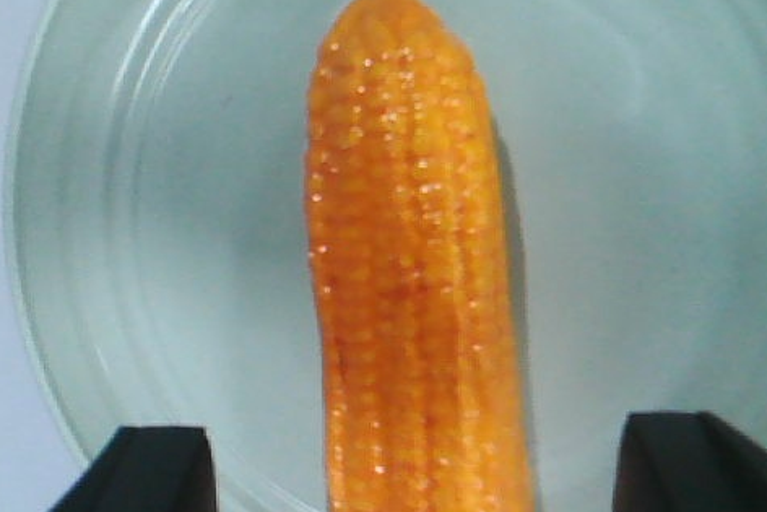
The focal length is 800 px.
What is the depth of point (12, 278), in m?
0.192
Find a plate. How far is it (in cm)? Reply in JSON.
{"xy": [727, 182], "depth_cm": 16.7}
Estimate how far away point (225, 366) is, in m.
0.202
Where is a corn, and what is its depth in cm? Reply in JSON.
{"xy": [418, 329], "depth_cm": 15.3}
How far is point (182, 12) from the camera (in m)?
0.189
